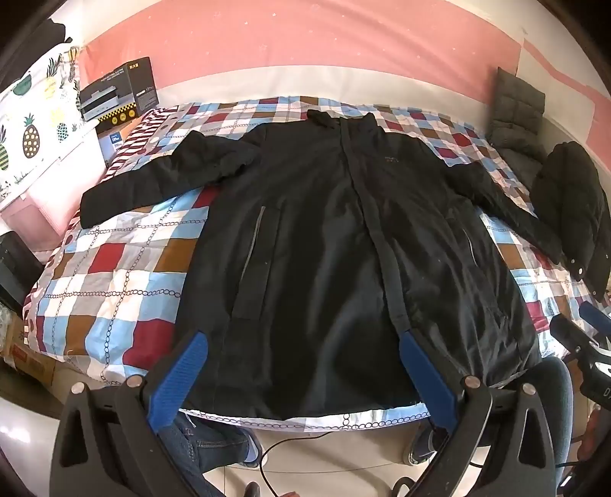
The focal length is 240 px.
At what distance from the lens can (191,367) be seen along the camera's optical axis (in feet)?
0.29

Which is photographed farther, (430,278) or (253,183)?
(253,183)

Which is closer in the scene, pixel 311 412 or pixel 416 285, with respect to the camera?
pixel 311 412

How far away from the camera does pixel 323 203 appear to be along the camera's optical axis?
346mm

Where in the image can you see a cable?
[264,454]

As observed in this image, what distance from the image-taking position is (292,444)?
488 millimetres

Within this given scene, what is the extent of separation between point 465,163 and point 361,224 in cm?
56.2

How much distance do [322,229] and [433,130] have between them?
783 millimetres

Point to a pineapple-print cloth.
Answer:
(34, 126)

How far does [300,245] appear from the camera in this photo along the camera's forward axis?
0.983 ft

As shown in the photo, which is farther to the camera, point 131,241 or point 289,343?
point 131,241

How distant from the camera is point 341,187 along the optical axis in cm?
38.8

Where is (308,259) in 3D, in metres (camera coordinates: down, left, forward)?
(-0.005, -0.007, 0.282)

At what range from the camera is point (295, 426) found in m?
0.21

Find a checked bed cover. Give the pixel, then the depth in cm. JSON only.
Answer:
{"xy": [114, 275], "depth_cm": 27.9}

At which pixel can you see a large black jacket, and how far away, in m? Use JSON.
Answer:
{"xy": [324, 236], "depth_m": 0.301}

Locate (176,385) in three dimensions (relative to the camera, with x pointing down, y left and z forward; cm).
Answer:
(4.7, 4.9, 7.3)

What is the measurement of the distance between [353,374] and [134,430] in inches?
7.58

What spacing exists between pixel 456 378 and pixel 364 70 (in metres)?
1.01

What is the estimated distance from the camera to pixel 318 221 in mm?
322

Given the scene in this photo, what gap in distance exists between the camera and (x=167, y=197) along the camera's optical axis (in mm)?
389
